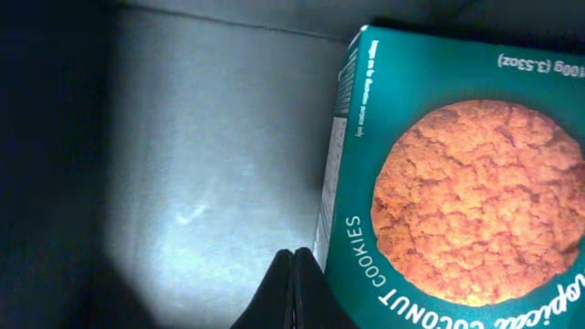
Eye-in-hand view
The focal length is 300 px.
Q1. Which has the larger depth value, the container floor at [202, 183] or the teal coconut cookie carton at [458, 201]?
A1. container floor

Q2. Distance between the container floor at [202, 183] and the teal coconut cookie carton at [458, 201] please
Answer in cm. Number only.
A2. 9.7

Q3. Check whether the distance from the camera to the point at [115, 148] exceeds 20 centimetres. (yes/no)
A3. no

Q4. how far away is the point at [18, 101] from the camera in this shot
Answer in cm. Number only.
A4. 8.7

Q5. Compute the norm of the vector from the point at [303, 281] to the point at [115, 148]. Answer in cm. Number only.
A5. 10.3

Q6. Depth estimate for the point at [186, 108], please. Answer in cm. Number only.
A6. 12.4

